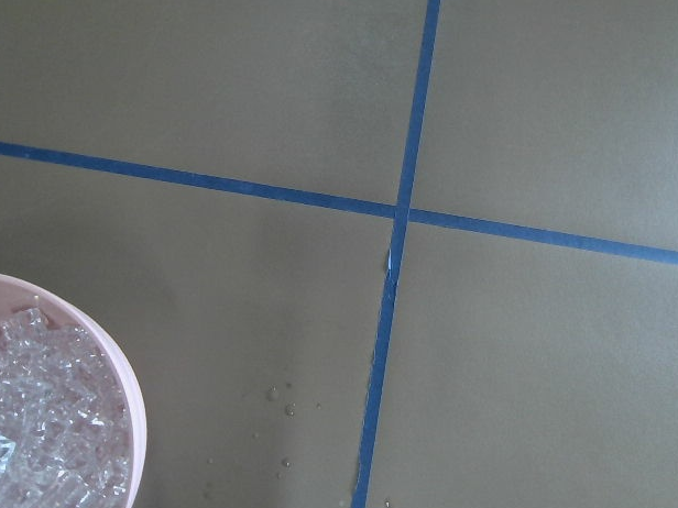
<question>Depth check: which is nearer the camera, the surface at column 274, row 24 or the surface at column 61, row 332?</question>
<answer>surface at column 61, row 332</answer>
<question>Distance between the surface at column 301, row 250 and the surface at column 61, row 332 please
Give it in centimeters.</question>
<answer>17.1</answer>
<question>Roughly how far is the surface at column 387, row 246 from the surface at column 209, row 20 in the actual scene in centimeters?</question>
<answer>23.2</answer>
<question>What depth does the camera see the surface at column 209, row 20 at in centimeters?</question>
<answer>40.8</answer>
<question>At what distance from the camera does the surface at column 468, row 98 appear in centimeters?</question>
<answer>40.4</answer>
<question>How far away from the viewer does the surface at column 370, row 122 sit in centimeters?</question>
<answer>39.9</answer>
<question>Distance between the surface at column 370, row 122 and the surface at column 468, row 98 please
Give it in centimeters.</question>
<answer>8.1</answer>
